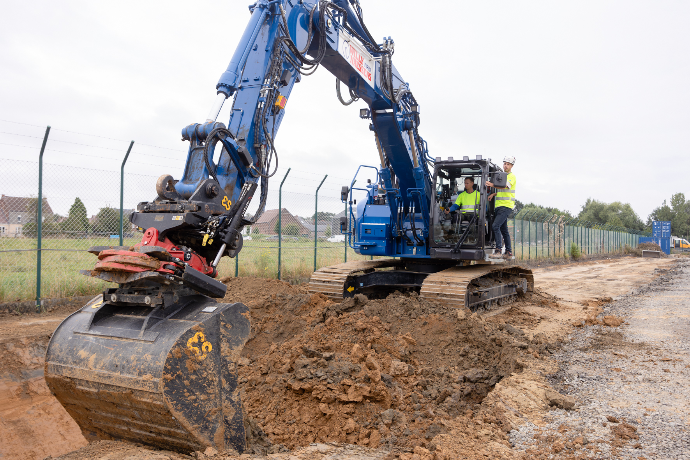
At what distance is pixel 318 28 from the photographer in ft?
16.5

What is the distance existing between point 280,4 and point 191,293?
113 inches

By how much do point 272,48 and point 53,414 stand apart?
451 cm

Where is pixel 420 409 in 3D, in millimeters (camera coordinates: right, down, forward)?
(670, 1593, 4070)

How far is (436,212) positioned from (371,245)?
1.30 m

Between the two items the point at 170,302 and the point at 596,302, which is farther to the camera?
the point at 596,302

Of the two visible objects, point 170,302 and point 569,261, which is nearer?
point 170,302

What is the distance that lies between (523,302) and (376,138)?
5168mm

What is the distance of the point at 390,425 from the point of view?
3.77m

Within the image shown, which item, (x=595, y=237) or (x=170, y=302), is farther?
(x=595, y=237)

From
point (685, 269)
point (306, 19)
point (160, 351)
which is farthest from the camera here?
point (685, 269)

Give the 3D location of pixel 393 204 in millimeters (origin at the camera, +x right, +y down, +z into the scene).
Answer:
(881, -458, 8305)

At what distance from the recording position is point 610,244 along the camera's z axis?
4181 centimetres

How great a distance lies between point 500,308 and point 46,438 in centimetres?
723

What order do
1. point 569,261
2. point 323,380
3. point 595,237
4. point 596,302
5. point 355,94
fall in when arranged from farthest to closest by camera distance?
1. point 595,237
2. point 569,261
3. point 596,302
4. point 355,94
5. point 323,380

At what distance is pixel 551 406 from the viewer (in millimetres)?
4113

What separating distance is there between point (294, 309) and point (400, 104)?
359 cm

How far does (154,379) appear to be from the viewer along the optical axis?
255 cm

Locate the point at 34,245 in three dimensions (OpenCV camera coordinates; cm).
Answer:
(-515, 27, 762)

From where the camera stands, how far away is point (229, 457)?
271 centimetres

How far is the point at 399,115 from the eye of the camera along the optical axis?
734 centimetres

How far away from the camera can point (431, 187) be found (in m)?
8.20

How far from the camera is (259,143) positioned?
4062 mm
